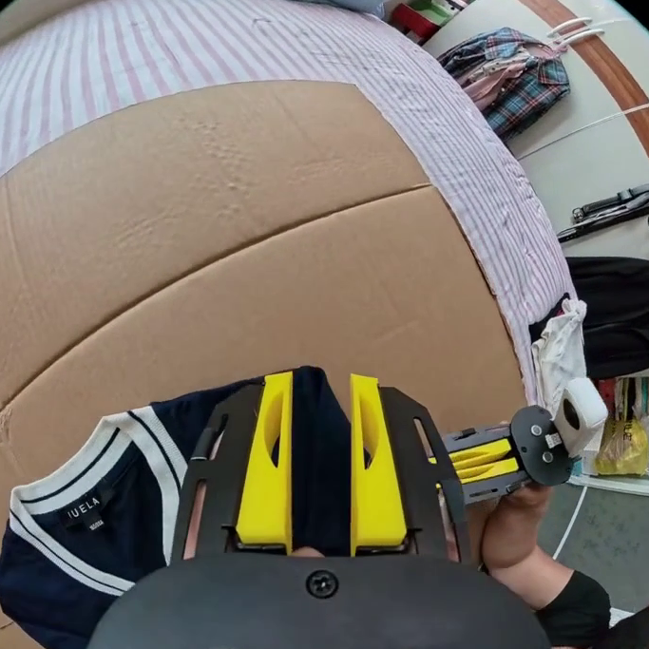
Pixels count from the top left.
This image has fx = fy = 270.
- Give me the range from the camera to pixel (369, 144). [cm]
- The depth is 43.8 cm.
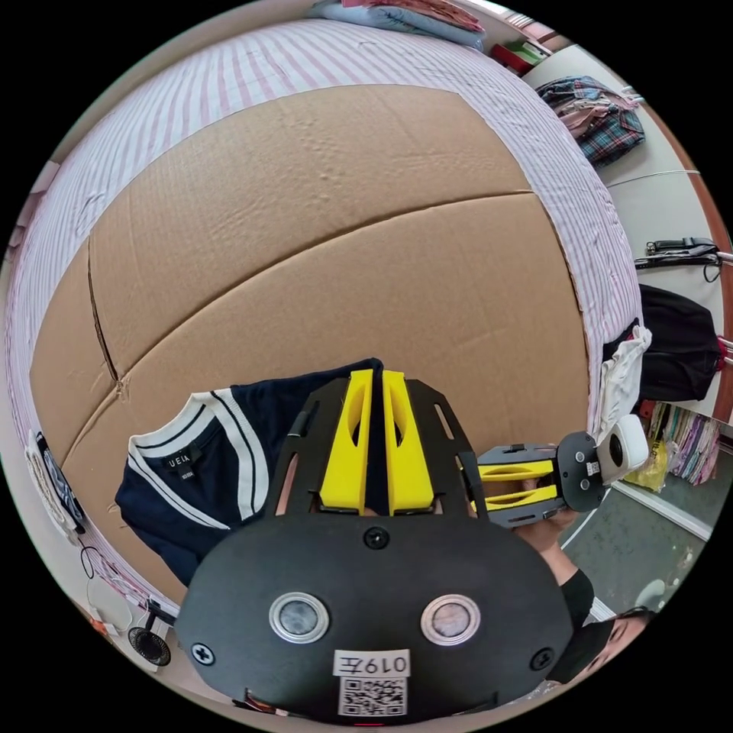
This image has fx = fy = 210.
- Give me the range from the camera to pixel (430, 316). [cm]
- The depth is 25.1 cm.
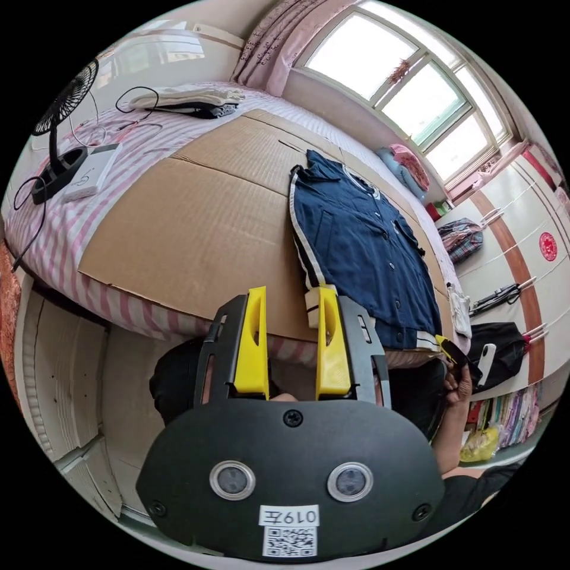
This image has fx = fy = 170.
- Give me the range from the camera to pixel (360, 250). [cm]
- The depth is 38.2 cm.
